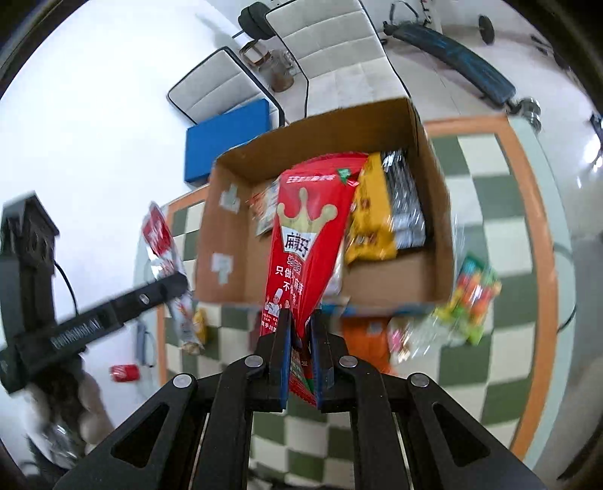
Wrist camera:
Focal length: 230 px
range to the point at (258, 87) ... 30.6 inches
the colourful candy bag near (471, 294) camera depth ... 8.7 inches
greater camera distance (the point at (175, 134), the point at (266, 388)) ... the point at (175, 134)
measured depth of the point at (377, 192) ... 11.4 inches
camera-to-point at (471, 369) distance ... 7.8 inches
